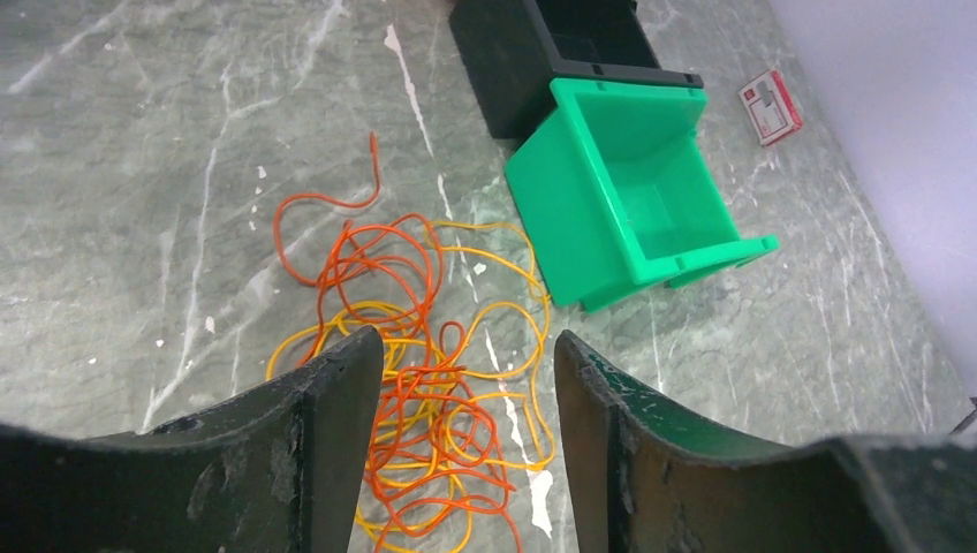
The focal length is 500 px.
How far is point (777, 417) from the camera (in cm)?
38.6
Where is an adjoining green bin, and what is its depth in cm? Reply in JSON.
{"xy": [595, 175], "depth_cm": 25.5}
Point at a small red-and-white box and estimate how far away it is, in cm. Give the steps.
Location: (764, 95)
Edges: (756, 79), (783, 136)
Apparent size = sqrt((783 - 756)**2 + (136 - 79)**2) = 63 px
True size ~ 6.9 cm
Depth = focal length * true size / apparent size = 500 * 6.9 / 63 = 54.8 cm
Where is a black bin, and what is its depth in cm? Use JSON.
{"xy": [530, 40], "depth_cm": 27.8}
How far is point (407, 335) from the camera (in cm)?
25.9
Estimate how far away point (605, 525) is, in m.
0.087
